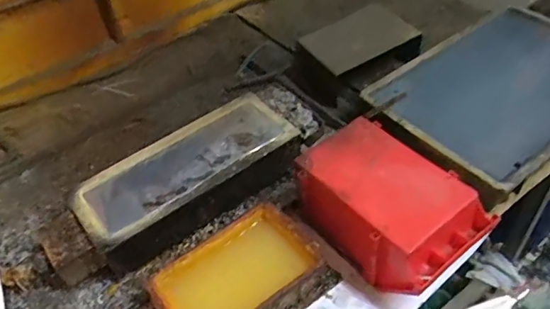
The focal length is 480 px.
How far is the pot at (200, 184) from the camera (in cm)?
74.0
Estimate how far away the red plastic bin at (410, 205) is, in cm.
64.5
